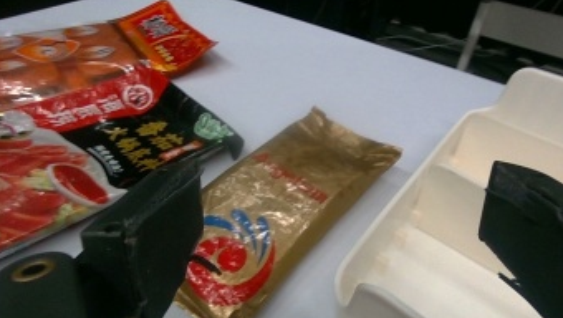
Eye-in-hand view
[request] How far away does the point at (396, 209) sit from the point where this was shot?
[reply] roughly 214 mm
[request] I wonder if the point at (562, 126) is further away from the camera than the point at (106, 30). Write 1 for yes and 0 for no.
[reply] 0
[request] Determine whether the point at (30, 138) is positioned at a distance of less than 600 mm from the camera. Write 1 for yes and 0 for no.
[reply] 1
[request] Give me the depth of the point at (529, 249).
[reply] roughly 74 mm
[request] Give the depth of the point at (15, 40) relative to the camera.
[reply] roughly 420 mm
